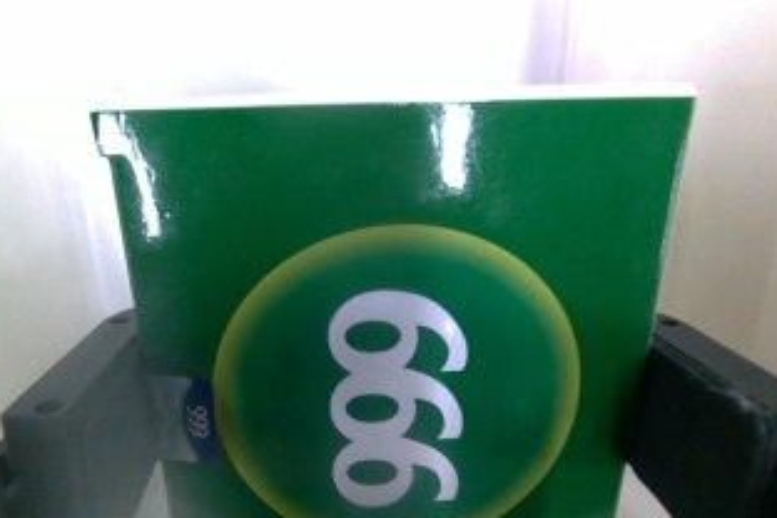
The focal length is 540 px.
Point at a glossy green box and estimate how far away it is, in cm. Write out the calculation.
Position in the image: (394, 362)
Edge pixels: (143, 342), (648, 342)
Size in pixels = 648 - 143 = 505 px
Actual size ≈ 7.3 cm
Depth = focal length * actual size / size in pixels = 540 * 7.3 / 505 = 7.8 cm
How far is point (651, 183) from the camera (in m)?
0.07
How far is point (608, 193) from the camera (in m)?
0.07
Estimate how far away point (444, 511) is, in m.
0.08
